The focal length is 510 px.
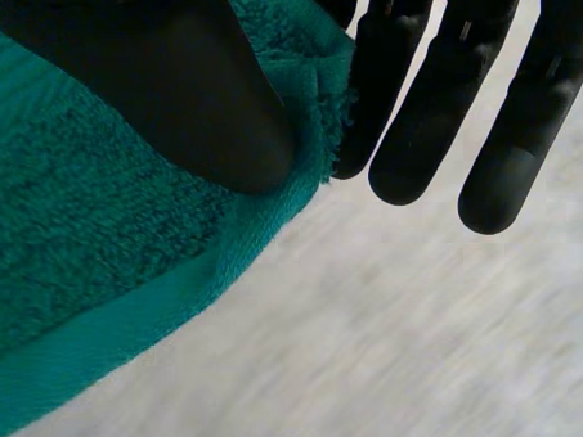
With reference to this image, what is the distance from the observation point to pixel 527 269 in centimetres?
66.1

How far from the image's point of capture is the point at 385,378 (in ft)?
1.90

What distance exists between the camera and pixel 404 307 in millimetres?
602

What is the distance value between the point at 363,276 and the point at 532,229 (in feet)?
0.88

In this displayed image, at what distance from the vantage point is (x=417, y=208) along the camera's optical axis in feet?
2.07

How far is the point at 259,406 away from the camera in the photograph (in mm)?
537

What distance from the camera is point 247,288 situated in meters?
0.56

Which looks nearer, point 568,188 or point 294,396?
point 294,396

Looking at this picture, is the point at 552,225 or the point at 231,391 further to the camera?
the point at 552,225

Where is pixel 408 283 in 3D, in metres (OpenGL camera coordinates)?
(0.143, -0.079, -0.608)

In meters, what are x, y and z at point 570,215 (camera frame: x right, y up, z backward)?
(0.404, 0.005, -0.700)

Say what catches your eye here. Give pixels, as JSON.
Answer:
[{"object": "green towel", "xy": [45, 248]}]

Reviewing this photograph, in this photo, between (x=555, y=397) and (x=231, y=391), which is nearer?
(x=231, y=391)

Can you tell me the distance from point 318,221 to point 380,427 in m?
0.24

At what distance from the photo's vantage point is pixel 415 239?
62.0 cm

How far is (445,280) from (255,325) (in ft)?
0.81

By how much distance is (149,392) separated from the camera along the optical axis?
51.1 centimetres

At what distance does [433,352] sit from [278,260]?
221 millimetres
